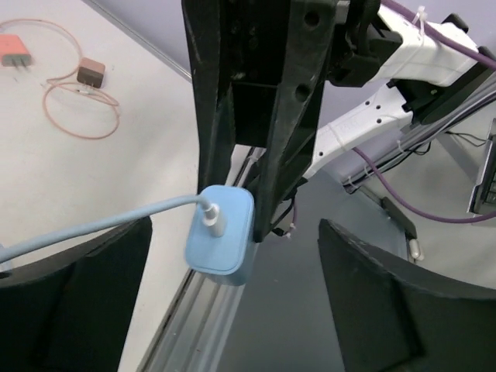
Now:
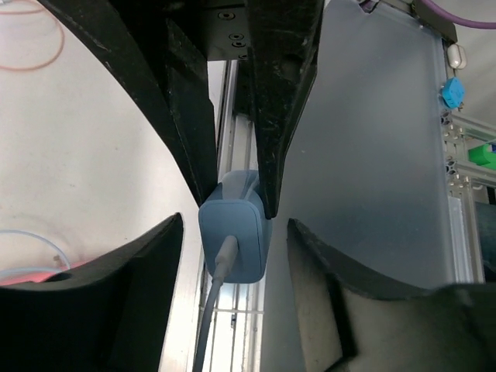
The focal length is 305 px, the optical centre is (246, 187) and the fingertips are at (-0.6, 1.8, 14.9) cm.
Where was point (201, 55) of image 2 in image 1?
[235, 133]
